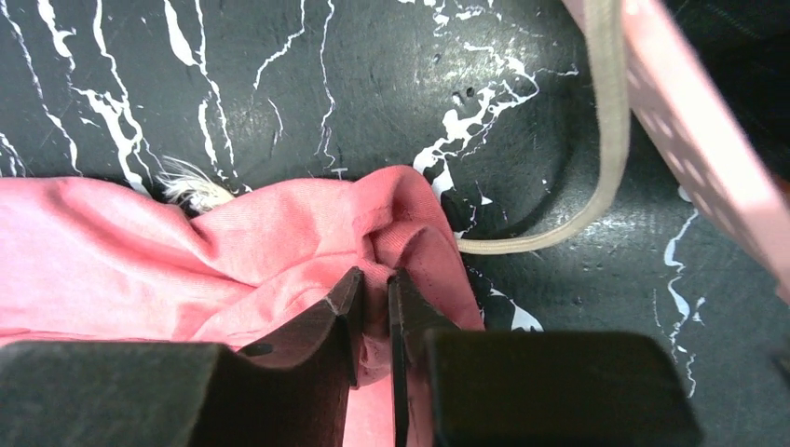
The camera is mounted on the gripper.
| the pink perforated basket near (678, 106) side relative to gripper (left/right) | right |
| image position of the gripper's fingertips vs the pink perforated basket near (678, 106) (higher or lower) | lower |
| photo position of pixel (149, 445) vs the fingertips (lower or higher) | lower |
